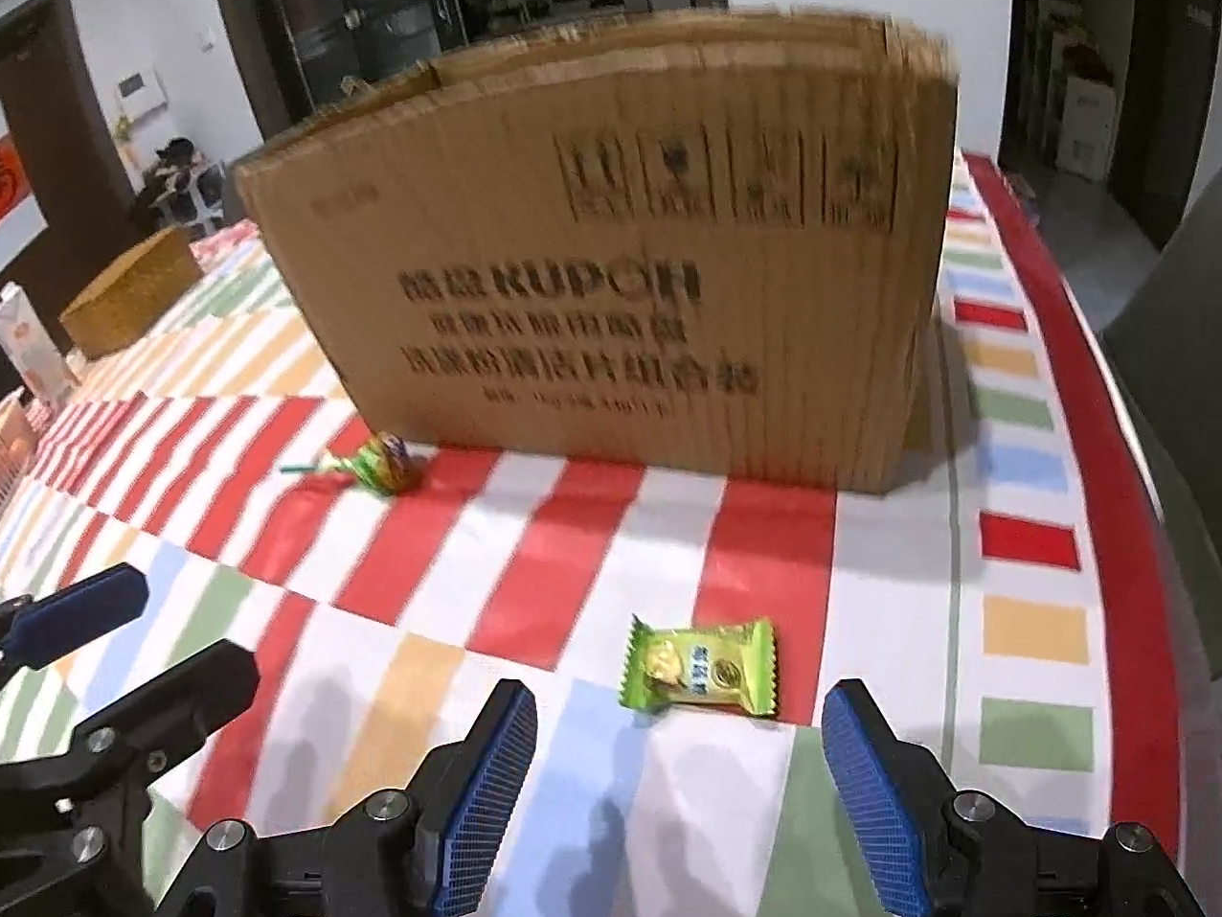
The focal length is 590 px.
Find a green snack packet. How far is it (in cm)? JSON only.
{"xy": [689, 664], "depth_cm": 16.2}
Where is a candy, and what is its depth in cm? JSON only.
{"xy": [385, 465], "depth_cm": 22.1}
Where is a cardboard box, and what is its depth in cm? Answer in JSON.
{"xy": [646, 240], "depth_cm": 13.9}
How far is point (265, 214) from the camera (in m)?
0.15
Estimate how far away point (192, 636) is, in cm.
20.0
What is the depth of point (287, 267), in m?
0.17
